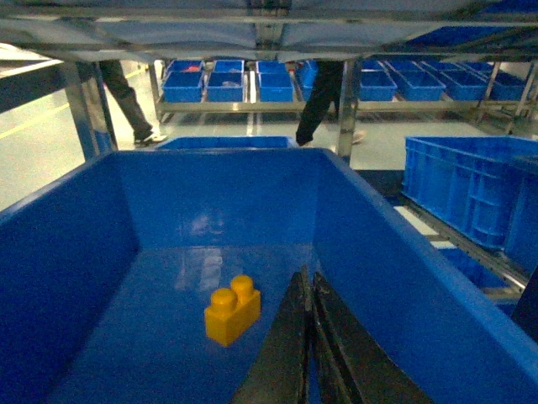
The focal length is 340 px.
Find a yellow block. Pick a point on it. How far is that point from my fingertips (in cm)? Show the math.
Where the fingertips would meet: at (305, 286), depth ≈ 10.0 cm
Yellow block: at (233, 309), depth ≈ 37.2 cm
Forward = object depth − fingertip depth = 37.2 − 10.0 = 27.2 cm
Right of the fingertips ≈ -5.5 cm
Down from the fingertips ≈ 8.7 cm
Straight-line distance = √(forward² + right² + down²) = √(27.2² + (-5.5)² + 8.7²) = 29.1 cm
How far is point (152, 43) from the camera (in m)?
0.554
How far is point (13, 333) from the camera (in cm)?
28.6
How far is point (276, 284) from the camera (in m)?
0.488
